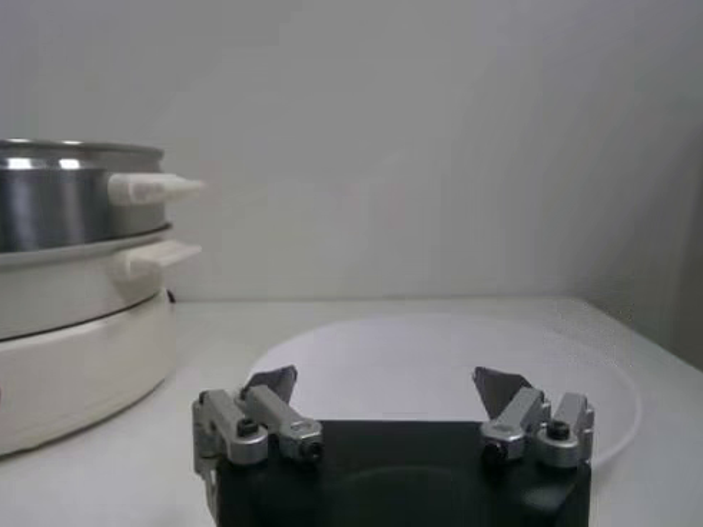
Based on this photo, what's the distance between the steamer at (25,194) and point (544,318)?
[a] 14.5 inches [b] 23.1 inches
b
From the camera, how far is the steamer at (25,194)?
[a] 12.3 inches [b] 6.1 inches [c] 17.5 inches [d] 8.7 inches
a
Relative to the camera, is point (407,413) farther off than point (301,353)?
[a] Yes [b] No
b
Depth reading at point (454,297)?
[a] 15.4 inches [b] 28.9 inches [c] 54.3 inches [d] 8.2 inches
b
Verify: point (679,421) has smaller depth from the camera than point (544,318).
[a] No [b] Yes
b
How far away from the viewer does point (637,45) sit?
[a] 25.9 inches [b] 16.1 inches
a
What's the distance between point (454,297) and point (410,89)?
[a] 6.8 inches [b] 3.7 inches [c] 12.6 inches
c
